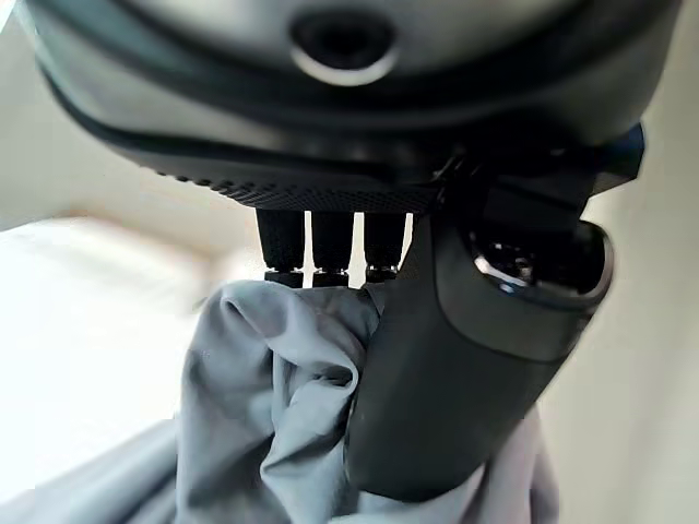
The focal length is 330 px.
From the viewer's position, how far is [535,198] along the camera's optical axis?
0.063 metres

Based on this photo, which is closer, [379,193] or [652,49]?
[652,49]

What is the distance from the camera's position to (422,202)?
0.078m

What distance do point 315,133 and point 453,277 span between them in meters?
0.037

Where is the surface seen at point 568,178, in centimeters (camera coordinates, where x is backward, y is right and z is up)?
(-6.3, 3.8, 1.8)

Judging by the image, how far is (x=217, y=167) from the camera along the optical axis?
64 millimetres

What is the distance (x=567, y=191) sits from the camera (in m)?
0.063

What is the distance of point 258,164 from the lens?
6.2cm

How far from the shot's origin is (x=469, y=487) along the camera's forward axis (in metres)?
0.107

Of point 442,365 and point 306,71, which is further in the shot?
point 442,365

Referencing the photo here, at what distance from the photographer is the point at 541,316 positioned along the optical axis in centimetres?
6.1

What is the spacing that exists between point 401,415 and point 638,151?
0.259 ft

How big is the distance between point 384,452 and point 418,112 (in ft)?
0.297

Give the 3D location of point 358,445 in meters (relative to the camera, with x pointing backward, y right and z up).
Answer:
(-0.102, -0.002, -0.053)

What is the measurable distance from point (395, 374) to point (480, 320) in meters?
0.029

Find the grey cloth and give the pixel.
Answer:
(274, 415)

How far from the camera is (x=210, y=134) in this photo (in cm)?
5.7
